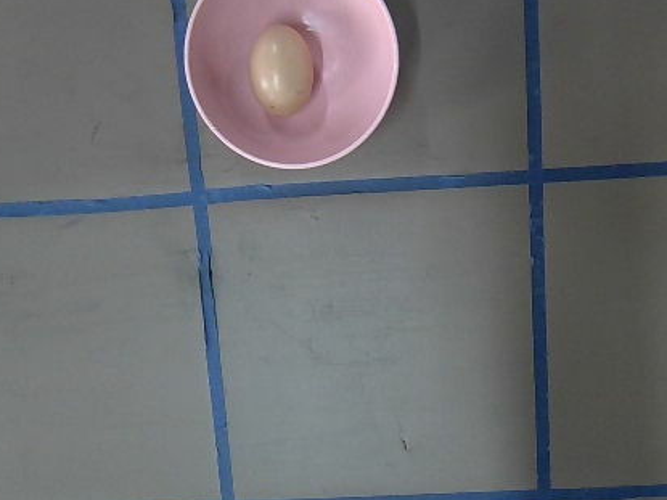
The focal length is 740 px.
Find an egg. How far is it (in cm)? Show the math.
Pixel: (282, 66)
Edges: (282, 24), (282, 116)
Size in the image = 116 - 24 = 92 px
Real size ~ 6.0 cm
Distance = focal length * real size / size in the image = 740 * 6.0 / 92 = 48.3 cm
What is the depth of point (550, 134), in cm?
51.5
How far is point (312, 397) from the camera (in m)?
0.552
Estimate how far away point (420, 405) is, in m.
0.550
